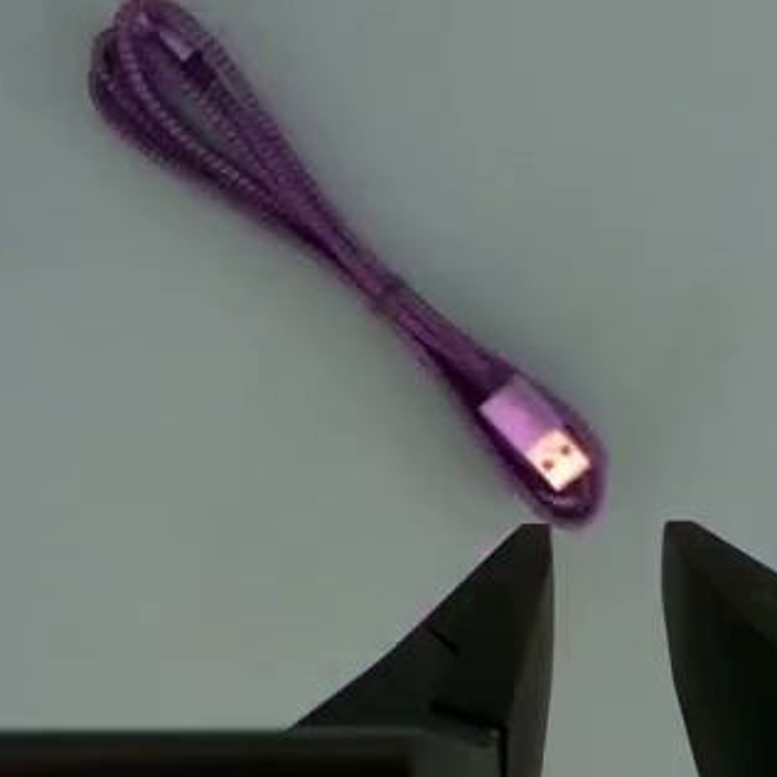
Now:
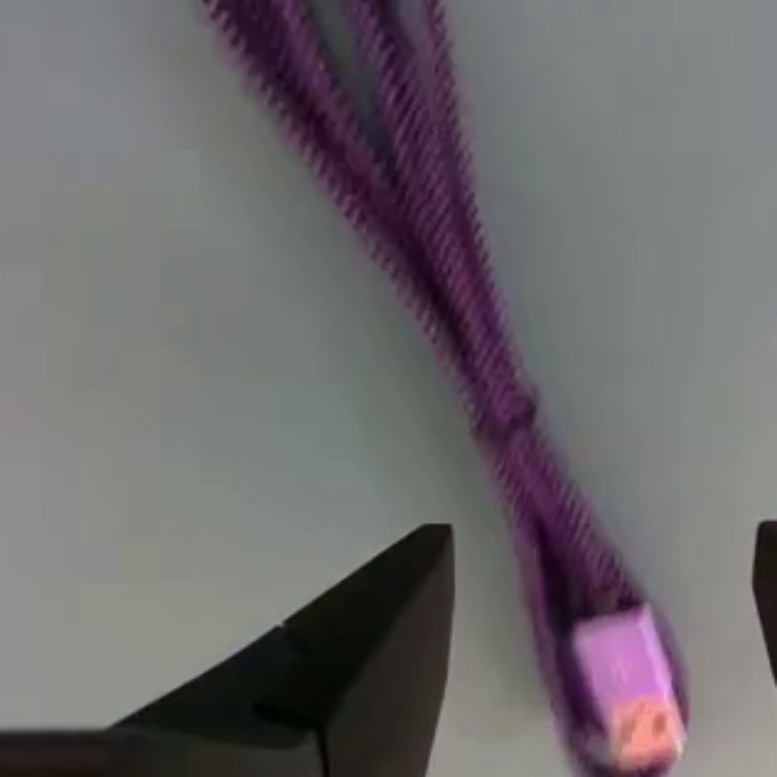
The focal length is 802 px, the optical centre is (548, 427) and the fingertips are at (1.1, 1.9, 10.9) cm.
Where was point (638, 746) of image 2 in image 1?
[559, 468]
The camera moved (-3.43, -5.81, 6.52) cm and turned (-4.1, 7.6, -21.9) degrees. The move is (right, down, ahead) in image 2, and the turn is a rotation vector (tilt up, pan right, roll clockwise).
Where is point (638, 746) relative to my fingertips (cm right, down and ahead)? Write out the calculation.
Same point in image 1: (559, 468)
Lens distortion: small
With the camera's turn undone = (559, 468) rotated by (4.1, -7.6, 21.9) degrees = (449, 393)
Parallax in y = 393 - 746 = -353 px
Pixels from centre = 393 - 427 = -34 px
Depth = (focal length · move down - pixels from centre · move ahead) / parallax = (802 · (-5.81) - (-34) · 6.52) / (-353) = (-4659.62 - (-221.68)) / (-353) = -4437.94 / (-353) = 12.6 cm
Right of the camera = (x - centre x) · depth / focal length = (638 - 548) · 12.6 / 802 = 1.4 cm
Down from the camera = (y - centre y) · depth / focal length = (746 - 427) · 12.6 / 802 = 5.0 cm
From the fingertips = (right, down, depth) - fingertips = (1.4, 5.0, 12.6) - (1.1, 1.9, 10.9) = (0.3, 3.1, 1.7) cm
Would the fingertips close on that exact spot? no
